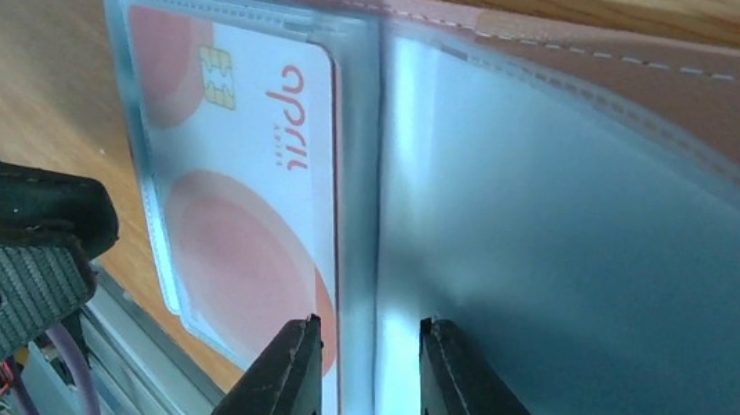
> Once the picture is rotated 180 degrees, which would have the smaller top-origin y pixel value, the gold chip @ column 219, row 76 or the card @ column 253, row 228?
the card
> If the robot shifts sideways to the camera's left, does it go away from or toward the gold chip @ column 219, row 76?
toward
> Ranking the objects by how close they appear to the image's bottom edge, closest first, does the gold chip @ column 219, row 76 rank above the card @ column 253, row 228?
no
